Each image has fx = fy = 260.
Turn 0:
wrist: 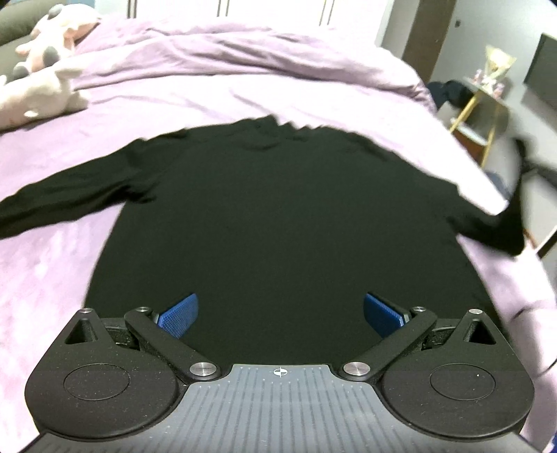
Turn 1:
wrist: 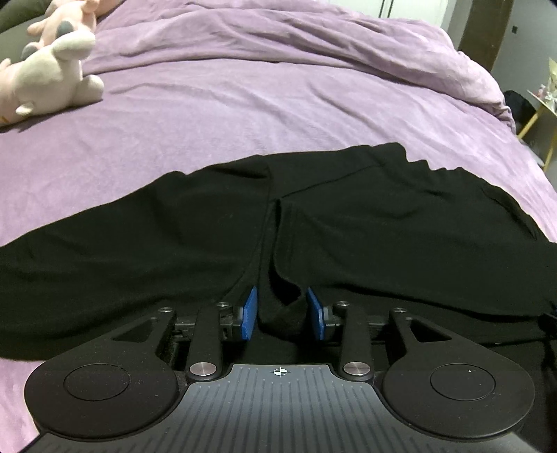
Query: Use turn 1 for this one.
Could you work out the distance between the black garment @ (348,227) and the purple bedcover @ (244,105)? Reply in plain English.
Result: 24.5 cm or so.
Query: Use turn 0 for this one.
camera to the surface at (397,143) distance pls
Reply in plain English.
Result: Roughly 50.4 cm.
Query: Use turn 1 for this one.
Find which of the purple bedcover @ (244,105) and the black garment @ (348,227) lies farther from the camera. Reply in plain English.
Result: It's the purple bedcover.
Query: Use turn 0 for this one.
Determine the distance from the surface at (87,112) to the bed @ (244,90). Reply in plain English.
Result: About 40.0 cm.
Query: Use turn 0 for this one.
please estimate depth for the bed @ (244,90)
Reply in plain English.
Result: Looks like 58.1 cm.
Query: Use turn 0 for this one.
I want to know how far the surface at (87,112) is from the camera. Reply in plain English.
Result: Somewhere near 44.8 cm.
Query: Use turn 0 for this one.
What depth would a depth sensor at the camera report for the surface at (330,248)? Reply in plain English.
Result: Around 27.6 cm.
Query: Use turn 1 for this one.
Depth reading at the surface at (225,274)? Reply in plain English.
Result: Roughly 15.8 cm.
